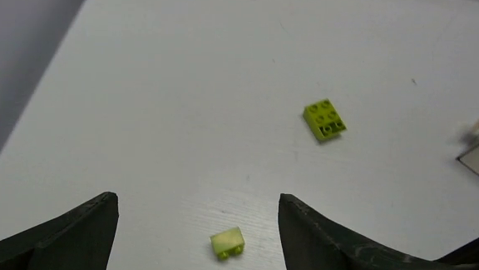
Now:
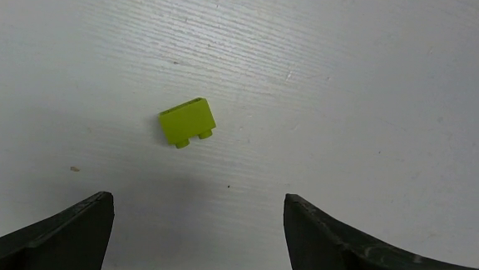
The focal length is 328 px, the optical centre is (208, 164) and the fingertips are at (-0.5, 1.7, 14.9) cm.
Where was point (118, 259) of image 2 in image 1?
out of view
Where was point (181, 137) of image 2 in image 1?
[222, 249]
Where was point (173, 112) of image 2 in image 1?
[218, 234]
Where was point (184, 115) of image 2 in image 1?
[225, 236]
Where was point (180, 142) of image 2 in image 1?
[221, 253]
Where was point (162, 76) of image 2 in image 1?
[215, 220]
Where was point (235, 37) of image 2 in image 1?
[259, 198]
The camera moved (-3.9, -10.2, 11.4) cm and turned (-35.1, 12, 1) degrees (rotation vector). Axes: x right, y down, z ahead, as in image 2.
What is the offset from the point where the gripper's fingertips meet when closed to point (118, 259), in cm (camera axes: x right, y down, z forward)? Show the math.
Same point in image 1: out of view, so can't triangulate
Depth by eye ~ 24.8 cm
Right of the camera = (x - centre x) * depth / focal length = (118 - 208) * 24.8 / 328 = -6.8 cm
Down from the camera = (y - centre y) * depth / focal length = (259 - 164) * 24.8 / 328 = 7.2 cm
Offset = (right, down, depth) - fingertips = (-6.8, 7.2, 24.8) - (-0.5, 1.7, 14.9) = (-6.3, 5.5, 9.9) cm
Would closing now pinch that exact spot? no
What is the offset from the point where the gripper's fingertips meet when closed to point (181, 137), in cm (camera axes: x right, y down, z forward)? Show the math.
Same point in image 1: (222, 249)
Lens distortion: small
With the camera's turn undone = (222, 249) rotated by (35.1, -12, -1) degrees = (149, 40)
Disparity in y = 40 - 137 = -97 px
Pixels from centre = 40 - 164 = -124 px
Depth = (focal length * move down - pixels from centre * move ahead) / disparity = (328 * (-10.2) - (-124) * 11.4) / (-97) = (-3345.6 - (-1413.6)) / (-97) = -1932 / (-97) = 19.9 cm
Right of the camera = (x - centre x) * depth / focal length = (181 - 208) * 19.9 / 328 = -1.6 cm
Down from the camera = (y - centre y) * depth / focal length = (137 - 164) * 19.9 / 328 = -1.6 cm
Offset = (right, down, depth) - fingertips = (-1.6, -1.6, 19.9) - (-0.5, 1.7, 14.9) = (-1.1, -3.3, 5.0) cm
Would closing now pinch that exact spot? no
